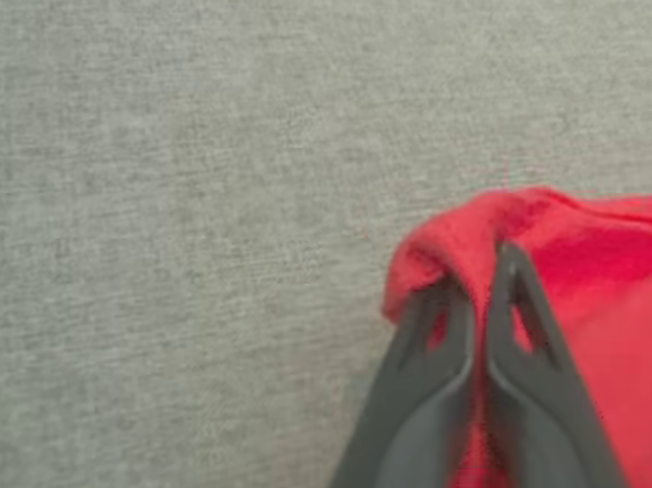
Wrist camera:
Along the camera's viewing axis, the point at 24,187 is 15 cm out.
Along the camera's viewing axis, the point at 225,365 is 14 cm out.
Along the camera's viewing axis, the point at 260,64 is 18 cm out.
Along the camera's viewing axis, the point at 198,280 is 15 cm out.
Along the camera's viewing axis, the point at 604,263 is 14 cm out.
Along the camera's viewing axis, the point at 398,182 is 16 cm out.
